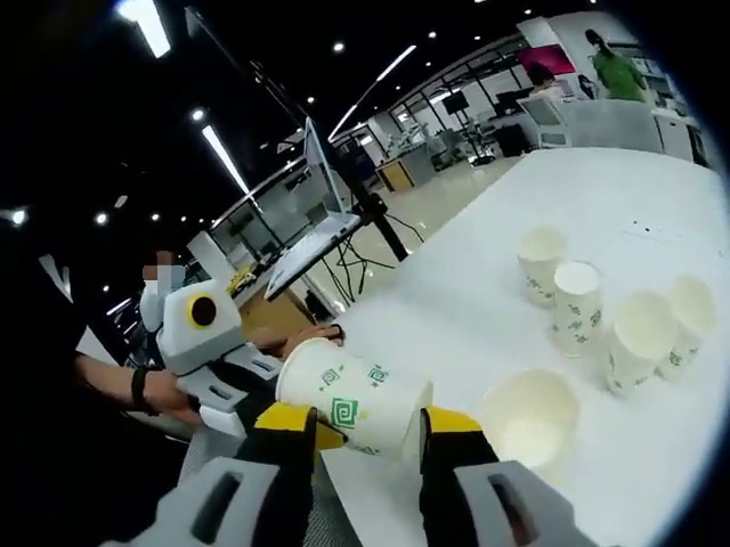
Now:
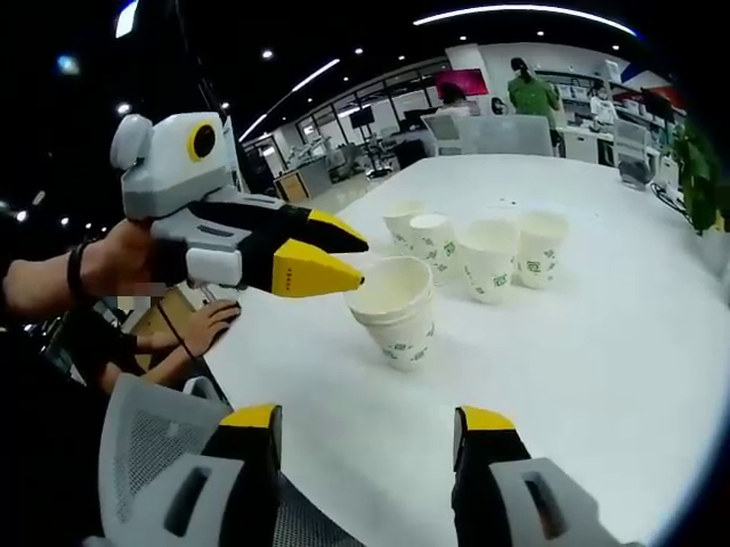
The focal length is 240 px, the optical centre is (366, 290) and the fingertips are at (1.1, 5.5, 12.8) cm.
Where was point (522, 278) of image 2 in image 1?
[661, 368]
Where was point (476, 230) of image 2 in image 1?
[629, 308]
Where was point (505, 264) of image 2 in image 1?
[652, 368]
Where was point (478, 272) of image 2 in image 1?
[623, 369]
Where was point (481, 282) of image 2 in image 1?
[623, 378]
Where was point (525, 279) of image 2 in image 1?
[662, 369]
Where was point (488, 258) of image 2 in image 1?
[639, 362]
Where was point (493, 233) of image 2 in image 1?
[647, 317]
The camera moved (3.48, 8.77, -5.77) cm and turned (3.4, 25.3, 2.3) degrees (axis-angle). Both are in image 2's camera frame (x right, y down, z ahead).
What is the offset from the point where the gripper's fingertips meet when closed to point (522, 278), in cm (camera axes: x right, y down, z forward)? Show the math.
Match in image 1: (661, 368)
Lens distortion: too large to triangulate
Estimated depth ~ 25.8 cm
Right of the camera ~ 19.9 cm
Down from the camera ~ -1.5 cm
Offset = (right, down, depth) - fingertips = (19.9, -1.5, 25.8) - (1.1, 5.5, 12.8) = (18.8, -7.0, 13.0) cm
Between the fingers? no
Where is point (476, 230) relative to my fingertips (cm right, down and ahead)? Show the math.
Match in image 1: (629, 308)
Lens distortion: too large to triangulate
Estimated depth ~ 24.8 cm
Right of the camera ~ 12.6 cm
Down from the camera ~ -6.9 cm
Offset = (right, down, depth) - fingertips = (12.6, -6.9, 24.8) - (1.1, 5.5, 12.8) = (11.5, -12.4, 12.0) cm
Between the fingers? no
